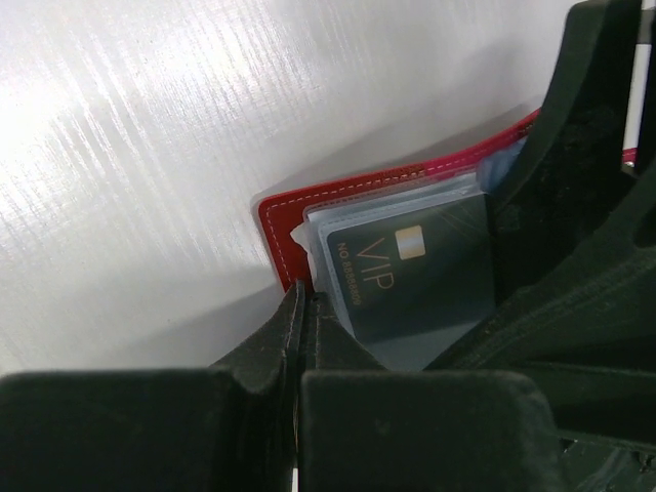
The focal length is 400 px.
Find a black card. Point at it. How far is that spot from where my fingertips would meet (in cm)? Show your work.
Where the fingertips would meet: pixel (313, 301), depth ≈ 14.9 cm
Black card: pixel (413, 271), depth ≈ 14.0 cm
Forward = object depth - fingertip depth = 14.0 - 14.9 = -0.9 cm
Right of the fingertips ≈ 3.5 cm
Down from the fingertips ≈ -1.2 cm
Straight-line distance = √(forward² + right² + down²) = √((-0.9)² + 3.5² + (-1.2)²) = 3.8 cm
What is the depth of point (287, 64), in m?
0.14
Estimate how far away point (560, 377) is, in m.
0.10
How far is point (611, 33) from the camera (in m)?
0.11
